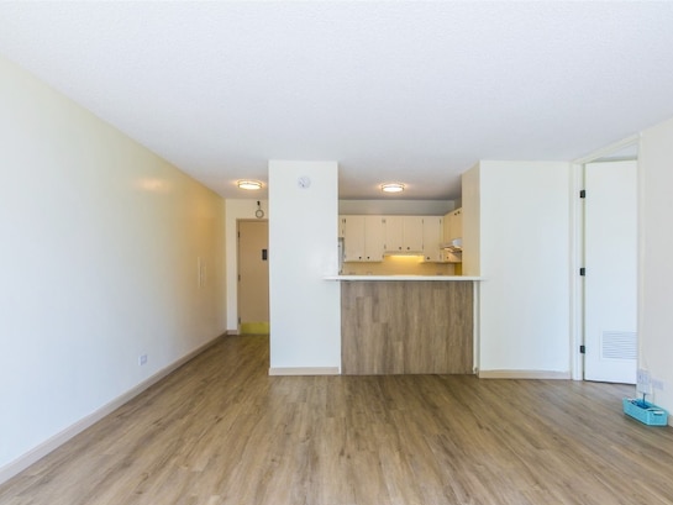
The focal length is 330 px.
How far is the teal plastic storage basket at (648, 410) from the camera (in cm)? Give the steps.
Edges: (622, 401), (668, 423)
Real span ~ 40.5 cm
Span in the image = sqrt((668 - 622)**2 + (423 - 401)**2) = 51 px
Distance = focal length * real span / span in the image = 330 * 40.5 / 51 = 262.1 cm
